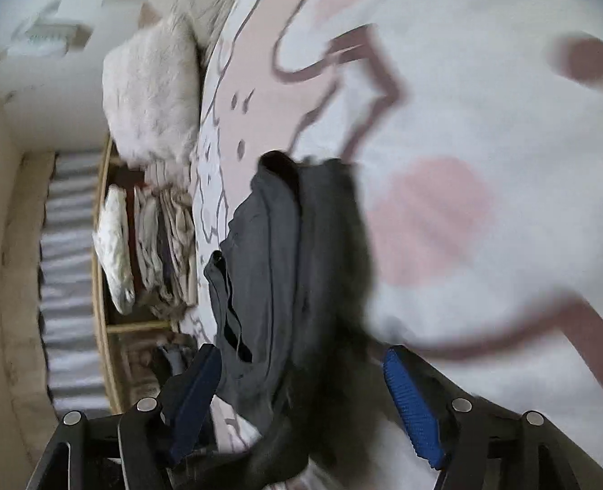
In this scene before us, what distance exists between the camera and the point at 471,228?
0.233 ft

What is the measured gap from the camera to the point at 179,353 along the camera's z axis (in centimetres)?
53.6

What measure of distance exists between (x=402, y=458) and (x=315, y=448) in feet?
0.295

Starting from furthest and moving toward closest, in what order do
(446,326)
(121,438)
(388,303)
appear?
(388,303) > (446,326) > (121,438)

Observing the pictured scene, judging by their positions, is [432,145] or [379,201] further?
[379,201]

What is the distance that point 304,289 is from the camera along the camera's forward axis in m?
0.152

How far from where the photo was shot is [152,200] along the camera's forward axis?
62.0 cm

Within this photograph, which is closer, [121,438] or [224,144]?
[121,438]

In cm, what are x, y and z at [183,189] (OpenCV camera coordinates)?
(-30.3, -15.0, 66.8)

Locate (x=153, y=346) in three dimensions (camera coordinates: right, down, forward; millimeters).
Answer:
(-551, 360, 876)

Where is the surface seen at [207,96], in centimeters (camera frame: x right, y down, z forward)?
(-18.4, -30.0, 48.1)

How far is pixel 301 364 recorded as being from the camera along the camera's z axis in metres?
0.149

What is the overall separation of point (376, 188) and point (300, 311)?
8.3cm

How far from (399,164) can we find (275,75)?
15.4 cm

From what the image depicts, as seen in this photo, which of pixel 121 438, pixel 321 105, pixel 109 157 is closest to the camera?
pixel 121 438

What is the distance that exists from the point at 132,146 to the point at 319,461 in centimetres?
77.7

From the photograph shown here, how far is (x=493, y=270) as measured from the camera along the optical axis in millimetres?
64

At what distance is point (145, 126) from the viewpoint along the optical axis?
0.555m

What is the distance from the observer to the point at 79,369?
829 millimetres

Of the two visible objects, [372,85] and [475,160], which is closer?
[475,160]

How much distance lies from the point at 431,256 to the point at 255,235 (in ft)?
0.501

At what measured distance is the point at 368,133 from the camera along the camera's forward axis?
11.0 cm

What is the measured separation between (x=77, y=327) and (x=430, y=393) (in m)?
1.369
